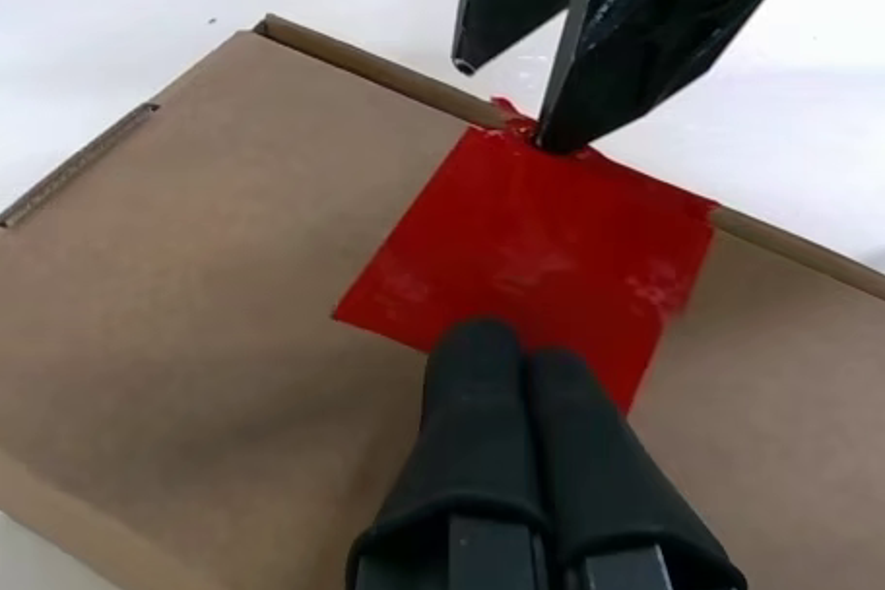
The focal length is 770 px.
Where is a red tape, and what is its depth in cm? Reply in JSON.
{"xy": [571, 249], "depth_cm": 12.9}
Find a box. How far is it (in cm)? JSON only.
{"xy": [127, 358], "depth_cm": 10.7}
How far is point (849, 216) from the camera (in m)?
0.218
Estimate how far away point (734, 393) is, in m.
0.116
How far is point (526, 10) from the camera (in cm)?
16.0
